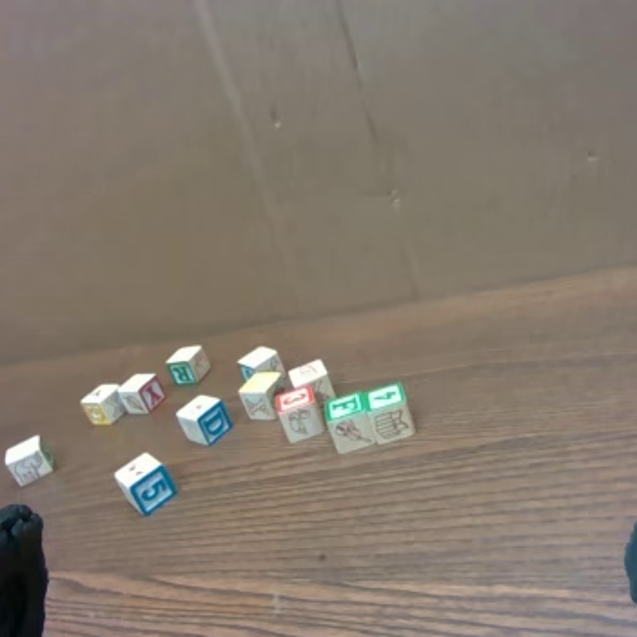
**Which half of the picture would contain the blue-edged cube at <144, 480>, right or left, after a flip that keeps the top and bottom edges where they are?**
Right.

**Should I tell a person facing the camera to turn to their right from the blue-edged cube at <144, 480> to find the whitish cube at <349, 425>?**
No.

